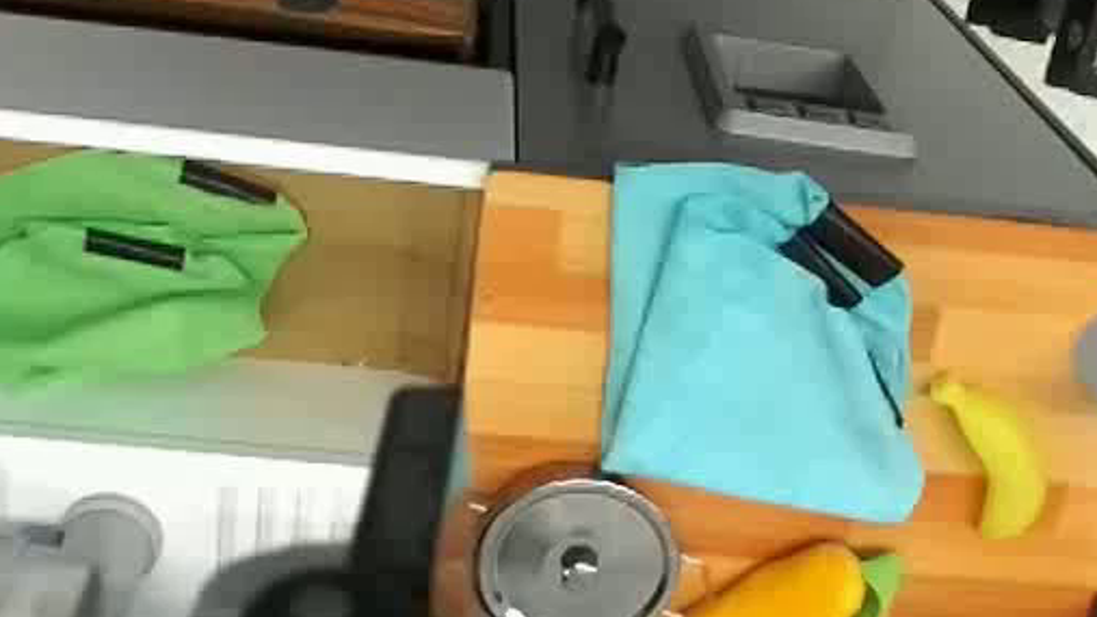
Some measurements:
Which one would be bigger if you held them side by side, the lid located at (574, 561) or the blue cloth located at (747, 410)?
blue cloth
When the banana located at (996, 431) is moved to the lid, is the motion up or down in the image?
down
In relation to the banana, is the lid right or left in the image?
left
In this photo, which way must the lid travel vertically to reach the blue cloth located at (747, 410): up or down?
up
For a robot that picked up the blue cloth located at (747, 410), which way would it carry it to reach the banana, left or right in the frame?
right
